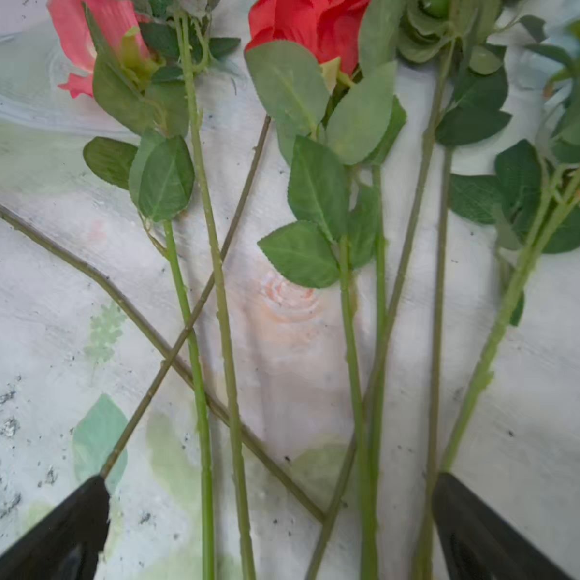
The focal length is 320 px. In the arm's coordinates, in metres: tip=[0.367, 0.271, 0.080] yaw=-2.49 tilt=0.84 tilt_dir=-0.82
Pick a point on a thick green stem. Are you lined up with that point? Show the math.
Thick green stem: at (369, 518)
Going straight down, the gripper lands at: (284, 468)
Gap right in the image ≈ 0.037 m
Gap up in the image ≈ -0.018 m
Image right, in the arm's axes = (cos(yaw), sin(yaw)) = (cos(-2.49), sin(-2.49)) = (-0.795, -0.606)
Image up, in the arm's axes = (-sin(yaw), cos(yaw)) = (0.606, -0.795)
Move = gap right · image right + gap up · image up = 0.037 · (-0.795, -0.606) + (-0.018) · (0.606, -0.795) = (-0.040, -0.008) m
Target = tip + move = (0.367, 0.271) + (-0.040, -0.008) = (0.327, 0.263) m
Length of the move = √((-0.040)² + (-0.008)²) = 0.041 m
Lined up (within 0.02 m)? 0.041 ≥ 0.02, so no
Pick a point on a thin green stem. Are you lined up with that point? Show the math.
Thin green stem: at (378, 369)
Going straight down, the gripper lands at: (284, 468)
Gap right in the image ≈ 0.049 m
Gap up in the image ≈ 0.044 m
Image right, in the arm's axes = (cos(yaw), sin(yaw)) = (cos(-2.49), sin(-2.49)) = (-0.795, -0.606)
Image up, in the arm's axes = (-sin(yaw), cos(yaw)) = (0.606, -0.795)
Move = gap right · image right + gap up · image up = 0.049 · (-0.795, -0.606) + 0.044 · (0.606, -0.795) = (-0.012, -0.065) m
Target = tip + move = (0.367, 0.271) + (-0.012, -0.065) = (0.355, 0.206) m
Length of the move = √((-0.012)² + (-0.065)²) = 0.066 m
Lined up (within 0.02 m)? 0.066 ≥ 0.02, so no
